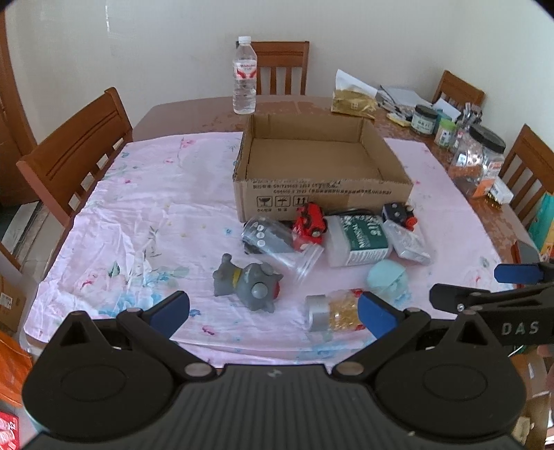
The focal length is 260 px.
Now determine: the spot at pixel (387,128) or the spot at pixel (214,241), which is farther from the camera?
The spot at pixel (387,128).

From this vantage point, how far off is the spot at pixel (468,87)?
0.947 meters.

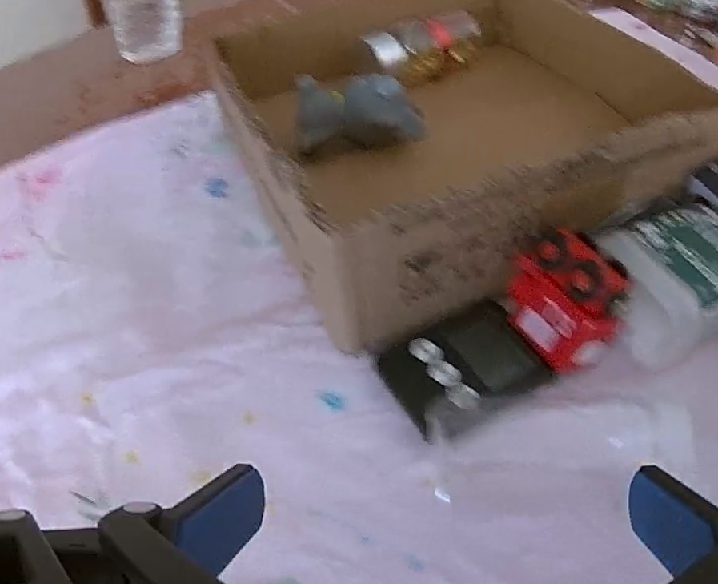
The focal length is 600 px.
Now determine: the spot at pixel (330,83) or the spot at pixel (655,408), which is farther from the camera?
The spot at pixel (330,83).

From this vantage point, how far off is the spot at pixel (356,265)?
0.223 meters.

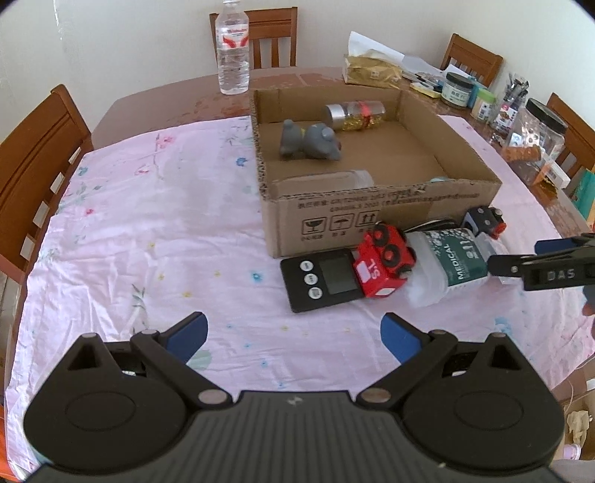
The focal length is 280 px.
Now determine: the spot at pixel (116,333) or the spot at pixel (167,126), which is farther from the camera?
The spot at pixel (167,126).

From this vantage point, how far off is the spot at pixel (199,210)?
0.287 meters.

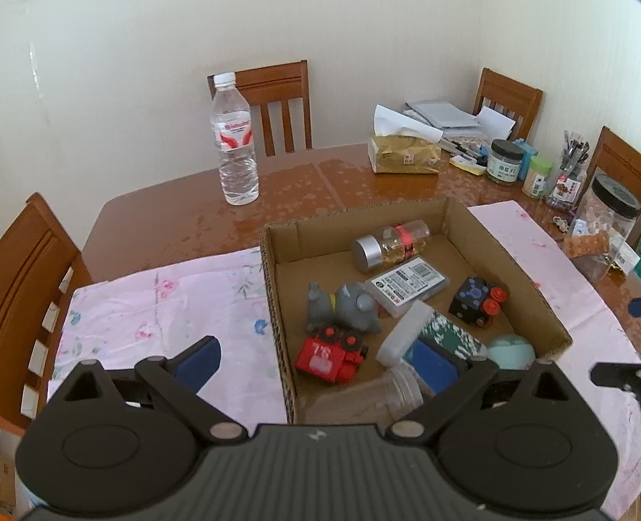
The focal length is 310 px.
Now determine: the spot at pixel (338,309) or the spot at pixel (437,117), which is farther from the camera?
The spot at pixel (437,117).

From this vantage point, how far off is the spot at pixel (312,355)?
0.245 meters.

